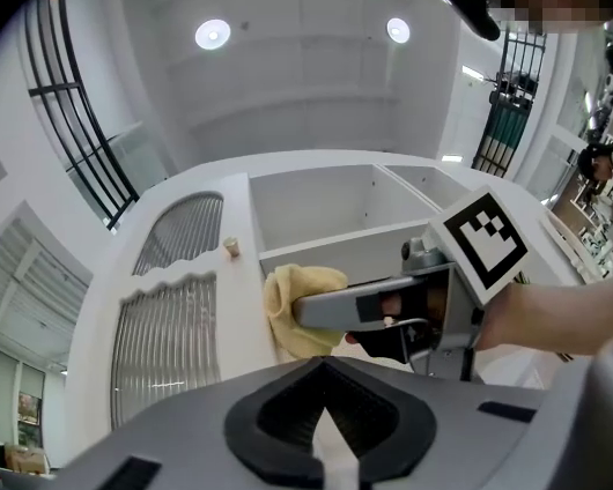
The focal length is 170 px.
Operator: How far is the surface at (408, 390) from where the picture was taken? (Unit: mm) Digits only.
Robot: 49
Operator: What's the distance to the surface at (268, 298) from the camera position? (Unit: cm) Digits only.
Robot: 14.7
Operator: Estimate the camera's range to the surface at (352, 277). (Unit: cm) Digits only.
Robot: 36.3
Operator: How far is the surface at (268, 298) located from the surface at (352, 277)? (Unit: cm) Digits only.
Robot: 25.4
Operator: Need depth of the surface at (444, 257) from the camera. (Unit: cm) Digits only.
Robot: 9.2
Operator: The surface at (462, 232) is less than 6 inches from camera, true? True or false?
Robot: true
